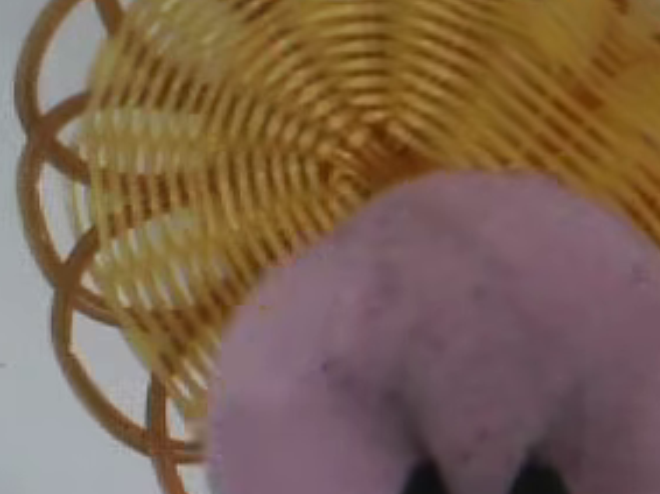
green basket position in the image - Not in view.
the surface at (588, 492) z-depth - 125 mm.
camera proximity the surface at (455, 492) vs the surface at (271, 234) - The surface at (455, 492).
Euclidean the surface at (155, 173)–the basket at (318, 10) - 39 mm.
